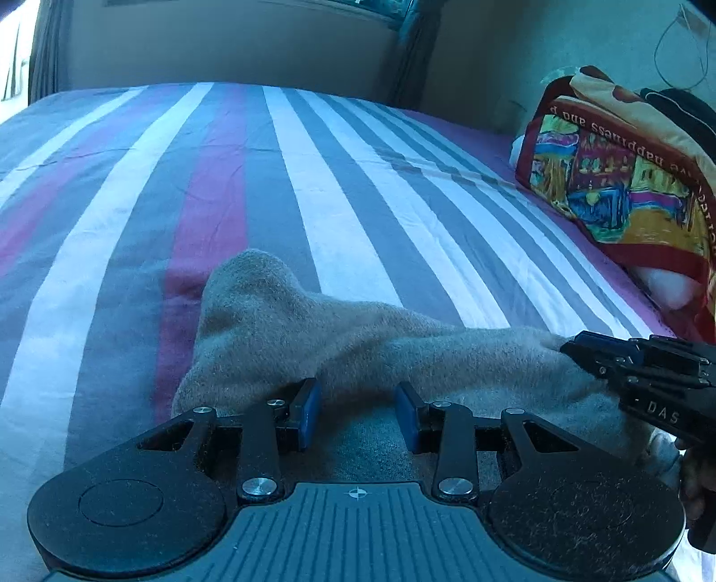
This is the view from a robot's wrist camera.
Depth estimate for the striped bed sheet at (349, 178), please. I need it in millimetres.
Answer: ~380 millimetres
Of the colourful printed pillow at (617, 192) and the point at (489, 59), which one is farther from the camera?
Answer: the point at (489, 59)
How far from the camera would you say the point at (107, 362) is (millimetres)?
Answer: ~134 millimetres
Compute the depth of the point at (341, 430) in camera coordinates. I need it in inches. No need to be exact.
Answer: ~5 inches
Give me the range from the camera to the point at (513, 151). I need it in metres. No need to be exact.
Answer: ~0.77 metres
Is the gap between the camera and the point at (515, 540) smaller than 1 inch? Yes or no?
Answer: no
